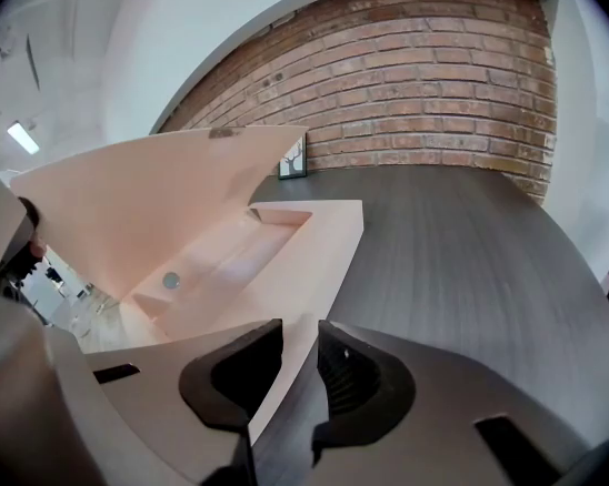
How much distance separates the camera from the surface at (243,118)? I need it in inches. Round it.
28

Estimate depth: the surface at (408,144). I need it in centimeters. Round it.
49

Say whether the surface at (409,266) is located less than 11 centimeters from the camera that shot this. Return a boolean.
False

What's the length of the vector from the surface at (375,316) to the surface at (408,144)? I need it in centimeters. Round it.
61

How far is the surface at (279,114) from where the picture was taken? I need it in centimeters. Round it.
63

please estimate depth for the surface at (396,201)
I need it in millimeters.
335

